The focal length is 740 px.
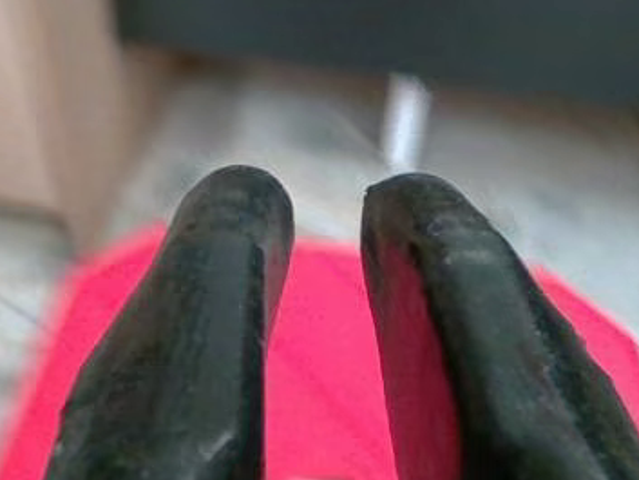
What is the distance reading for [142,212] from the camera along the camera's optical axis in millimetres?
987

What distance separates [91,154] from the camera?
2.806ft

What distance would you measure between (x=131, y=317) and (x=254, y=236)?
0.018 meters

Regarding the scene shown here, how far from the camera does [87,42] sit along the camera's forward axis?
0.788 m

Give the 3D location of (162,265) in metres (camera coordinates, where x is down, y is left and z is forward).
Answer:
(0.002, 0.015, 0.069)

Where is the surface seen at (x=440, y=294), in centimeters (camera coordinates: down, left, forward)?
(0.5, -1.1, 6.9)

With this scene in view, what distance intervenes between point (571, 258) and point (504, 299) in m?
0.976

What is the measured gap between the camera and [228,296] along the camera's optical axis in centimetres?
6.6

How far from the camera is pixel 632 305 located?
95.0 centimetres

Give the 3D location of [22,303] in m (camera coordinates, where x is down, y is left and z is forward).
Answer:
(0.077, 0.360, 0.870)

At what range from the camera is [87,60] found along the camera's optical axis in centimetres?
79.6

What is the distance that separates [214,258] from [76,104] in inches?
30.80

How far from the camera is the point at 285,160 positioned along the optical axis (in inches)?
42.66

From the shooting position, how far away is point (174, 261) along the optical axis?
0.069 m

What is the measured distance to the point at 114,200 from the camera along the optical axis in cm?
96.8
